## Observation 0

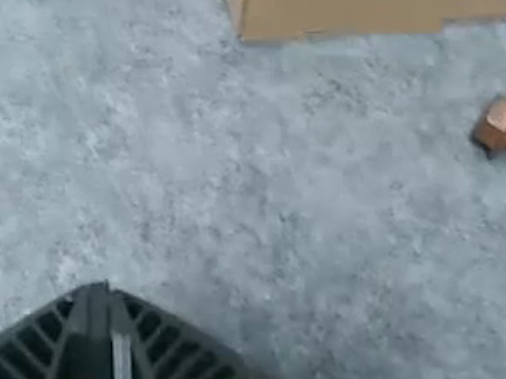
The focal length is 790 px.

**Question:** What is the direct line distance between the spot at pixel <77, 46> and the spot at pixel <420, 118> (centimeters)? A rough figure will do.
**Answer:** 11

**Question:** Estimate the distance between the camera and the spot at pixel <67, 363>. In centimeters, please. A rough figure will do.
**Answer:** 11

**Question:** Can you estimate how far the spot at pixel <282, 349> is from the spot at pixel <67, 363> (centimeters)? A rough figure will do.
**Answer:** 10

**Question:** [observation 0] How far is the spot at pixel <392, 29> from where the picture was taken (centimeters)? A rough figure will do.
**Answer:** 27

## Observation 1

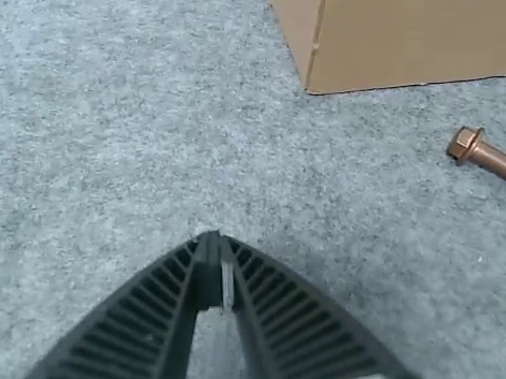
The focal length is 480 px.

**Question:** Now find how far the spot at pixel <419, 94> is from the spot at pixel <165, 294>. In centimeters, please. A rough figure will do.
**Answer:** 21

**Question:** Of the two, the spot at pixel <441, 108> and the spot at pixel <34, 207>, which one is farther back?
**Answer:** spot at pixel <441, 108>

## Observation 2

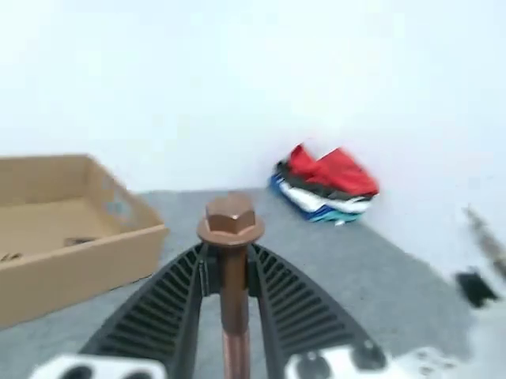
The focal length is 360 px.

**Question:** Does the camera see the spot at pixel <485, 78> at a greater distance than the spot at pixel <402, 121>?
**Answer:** No

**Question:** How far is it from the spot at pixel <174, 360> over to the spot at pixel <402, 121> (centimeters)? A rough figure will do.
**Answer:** 72

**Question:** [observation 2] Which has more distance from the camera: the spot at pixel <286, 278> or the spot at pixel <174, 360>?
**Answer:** spot at pixel <286, 278>

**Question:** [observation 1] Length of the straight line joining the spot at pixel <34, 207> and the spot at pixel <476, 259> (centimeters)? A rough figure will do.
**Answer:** 19

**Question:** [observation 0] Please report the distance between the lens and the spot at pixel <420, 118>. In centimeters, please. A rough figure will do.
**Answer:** 25

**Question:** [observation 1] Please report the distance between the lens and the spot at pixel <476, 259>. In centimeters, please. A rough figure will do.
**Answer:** 21

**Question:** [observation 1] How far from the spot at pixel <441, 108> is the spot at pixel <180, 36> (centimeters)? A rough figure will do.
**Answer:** 15

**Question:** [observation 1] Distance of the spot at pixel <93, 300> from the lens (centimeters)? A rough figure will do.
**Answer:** 19

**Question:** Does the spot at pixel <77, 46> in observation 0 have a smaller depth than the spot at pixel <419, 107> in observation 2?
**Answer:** Yes

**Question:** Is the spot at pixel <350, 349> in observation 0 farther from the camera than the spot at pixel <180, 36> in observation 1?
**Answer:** No

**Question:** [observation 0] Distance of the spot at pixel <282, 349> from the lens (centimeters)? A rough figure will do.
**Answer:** 20

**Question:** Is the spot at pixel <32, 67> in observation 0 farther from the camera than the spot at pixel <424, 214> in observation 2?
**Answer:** No

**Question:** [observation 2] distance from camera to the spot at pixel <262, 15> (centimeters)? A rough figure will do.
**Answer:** 57

